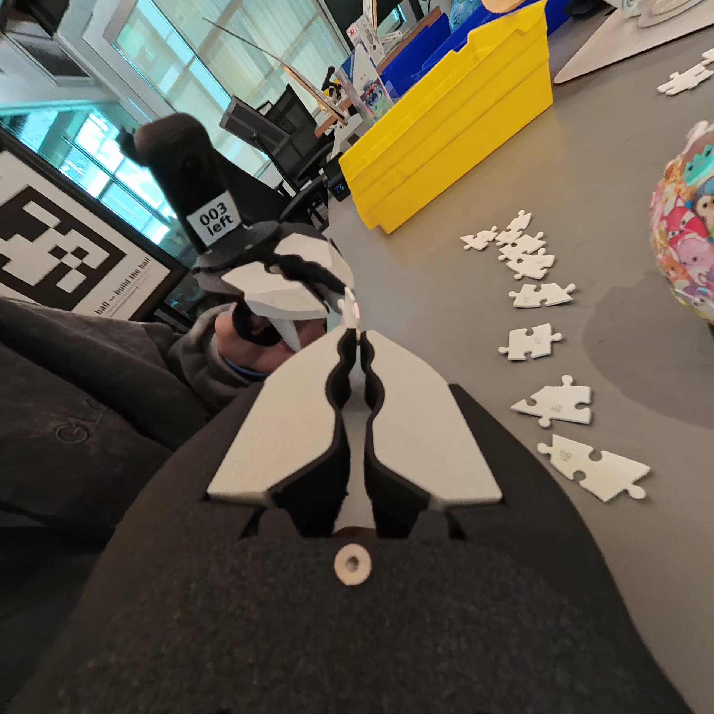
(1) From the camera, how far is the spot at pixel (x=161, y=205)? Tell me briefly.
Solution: Its depth is about 426.1 centimetres.
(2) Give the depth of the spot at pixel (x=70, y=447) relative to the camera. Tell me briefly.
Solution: Roughly 24.0 centimetres from the viewpoint.
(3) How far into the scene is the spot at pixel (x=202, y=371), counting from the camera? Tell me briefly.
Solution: The camera is 34.5 centimetres from the spot at pixel (x=202, y=371).
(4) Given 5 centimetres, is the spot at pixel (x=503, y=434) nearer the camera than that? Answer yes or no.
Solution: No.
